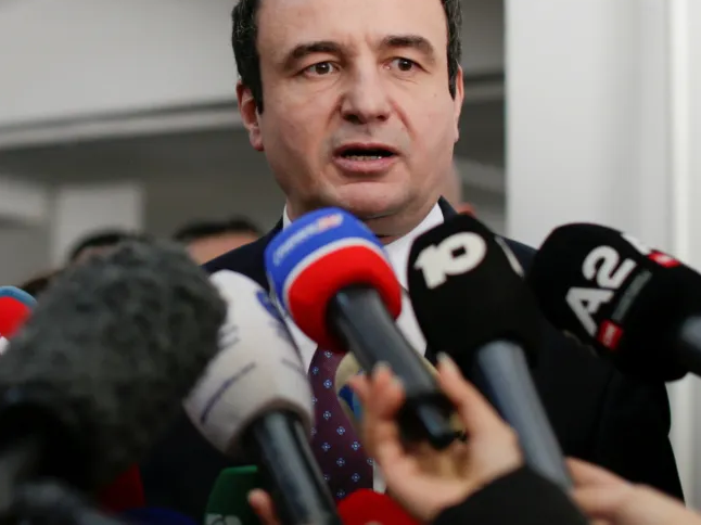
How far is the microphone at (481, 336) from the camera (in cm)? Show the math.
Edge pixels: (460, 213), (550, 481)
Physical span across the line of sight ≈ 17.0 cm
Span in the image = √((550 − 460)² + (481 − 213)²) = 283 px
Focal length ≈ 1120 px
Depth = focal length × physical span / span in the image = 1120 × 17.0 / 283 = 67.3 cm
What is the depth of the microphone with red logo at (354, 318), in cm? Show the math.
Edge pixels: (296, 220), (446, 447)
Physical span across the line of sight ≈ 16.6 cm
Span in the image = √((446 − 296)² + (447 − 220)²) = 272 px
Depth = focal length × physical span / span in the image = 1120 × 16.6 / 272 = 68.4 cm
